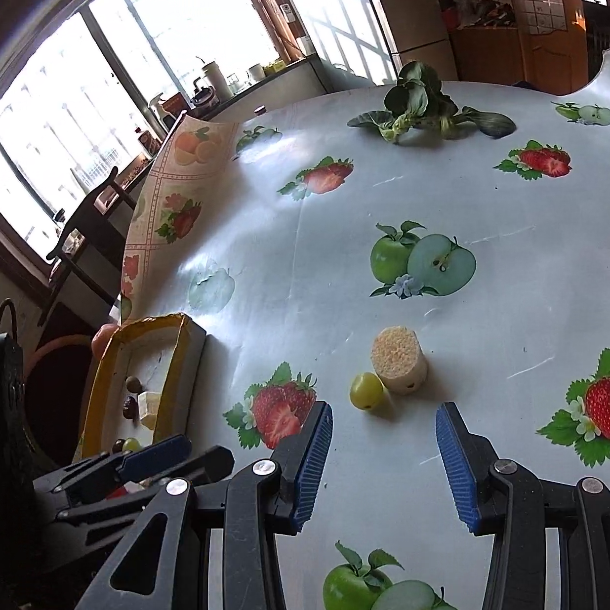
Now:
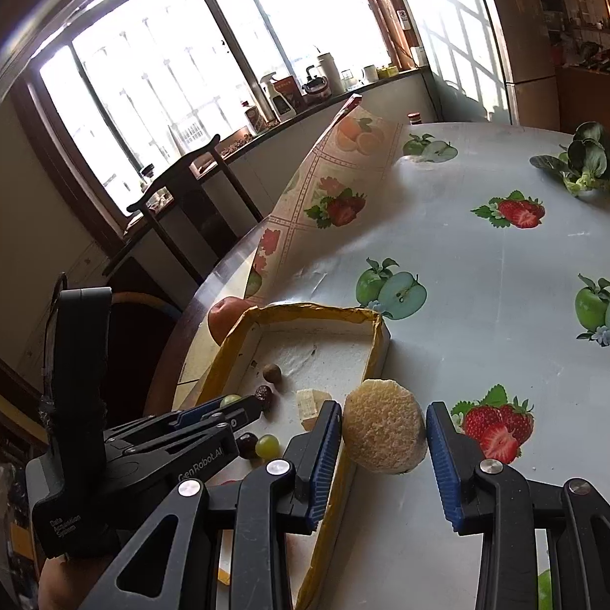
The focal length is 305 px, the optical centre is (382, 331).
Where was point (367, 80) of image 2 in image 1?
[253, 80]
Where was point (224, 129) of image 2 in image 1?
[124, 159]
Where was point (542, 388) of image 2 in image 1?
[327, 359]
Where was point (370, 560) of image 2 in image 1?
hidden
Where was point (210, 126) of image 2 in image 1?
[111, 158]
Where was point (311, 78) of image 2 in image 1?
[198, 90]
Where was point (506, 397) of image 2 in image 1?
[290, 374]
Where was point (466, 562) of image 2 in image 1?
hidden
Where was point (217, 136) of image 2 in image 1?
[115, 168]
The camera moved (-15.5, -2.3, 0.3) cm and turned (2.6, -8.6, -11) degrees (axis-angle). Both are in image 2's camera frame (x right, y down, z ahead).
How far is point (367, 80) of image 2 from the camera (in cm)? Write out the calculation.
Same point in image 1: (253, 80)
Lens distortion: too large to triangulate
Depth by eye ≈ 115.4 cm
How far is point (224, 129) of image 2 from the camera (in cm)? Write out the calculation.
Same point in image 1: (124, 159)
Lens distortion: too large to triangulate
Depth by eye ≈ 106.7 cm
